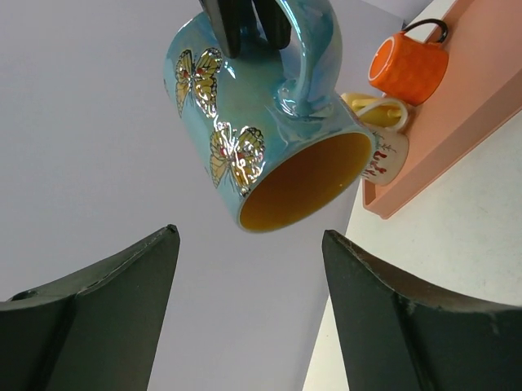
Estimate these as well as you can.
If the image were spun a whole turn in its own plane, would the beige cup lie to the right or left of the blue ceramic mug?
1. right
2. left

1.

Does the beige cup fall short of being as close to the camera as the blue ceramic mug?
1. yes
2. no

1.

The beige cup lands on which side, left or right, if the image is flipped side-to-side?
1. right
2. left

2.

